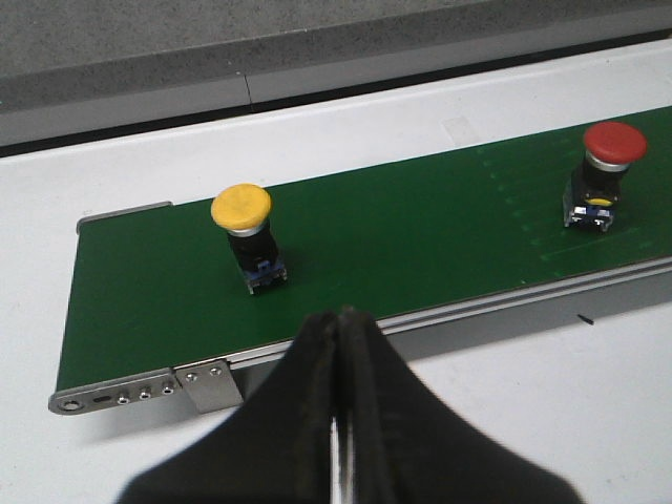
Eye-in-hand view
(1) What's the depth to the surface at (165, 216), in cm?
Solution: 42.4 cm
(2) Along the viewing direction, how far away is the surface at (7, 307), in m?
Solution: 0.456 m
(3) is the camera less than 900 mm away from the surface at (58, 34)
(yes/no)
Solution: yes
